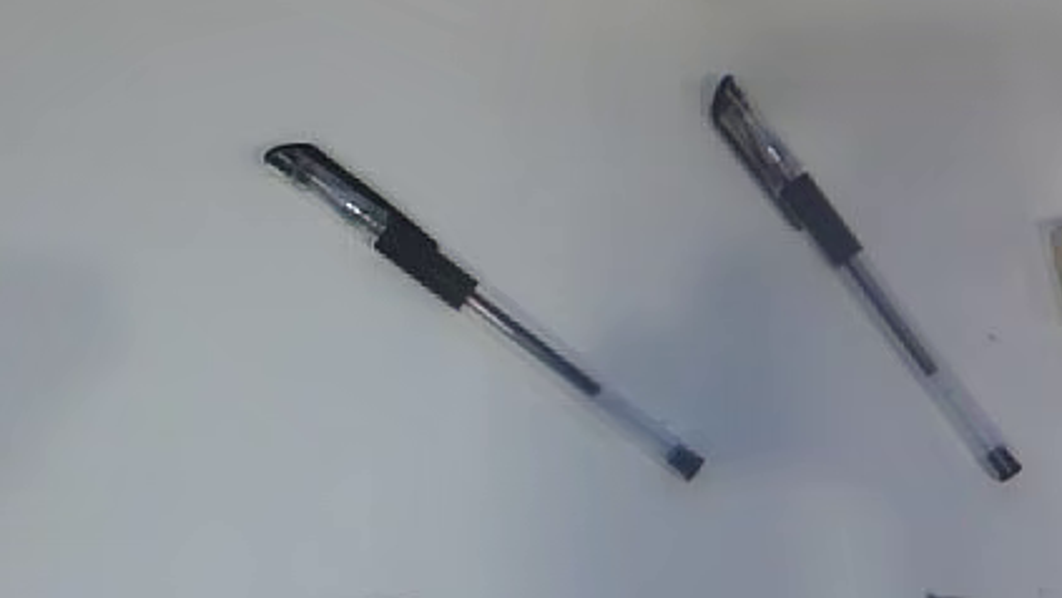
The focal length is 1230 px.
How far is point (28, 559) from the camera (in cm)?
31.8
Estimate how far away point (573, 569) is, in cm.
34.7
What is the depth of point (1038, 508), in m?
0.382
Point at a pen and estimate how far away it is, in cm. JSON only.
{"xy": [787, 182], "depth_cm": 37.8}
